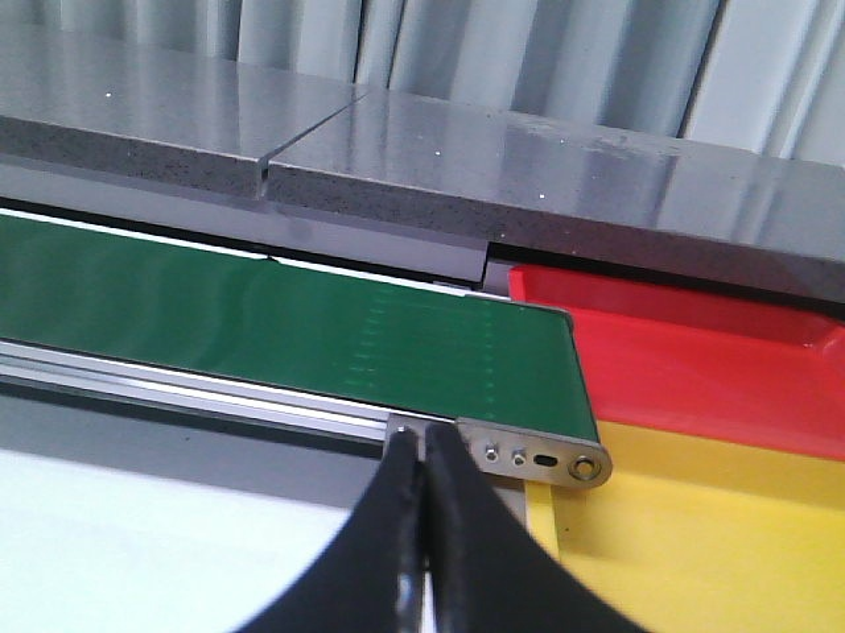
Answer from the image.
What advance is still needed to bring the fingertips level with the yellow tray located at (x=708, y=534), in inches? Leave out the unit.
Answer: 7.9
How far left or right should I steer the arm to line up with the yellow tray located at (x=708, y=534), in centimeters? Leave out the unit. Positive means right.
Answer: 16.3
